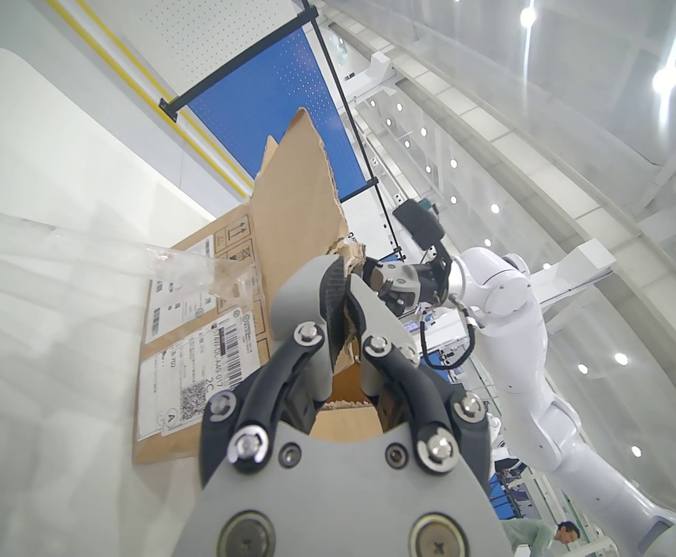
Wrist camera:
Out of the surface at 174,313 and the surface at 154,119, the one further from the camera is the surface at 154,119.
Out of the surface at 338,125 and the surface at 592,359, the one further from the camera is the surface at 592,359.
Out of the surface at 257,339 and the surface at 176,43, the one further from the camera is the surface at 176,43.
The surface at 95,307 has a depth from the camera of twenty-four centimetres.
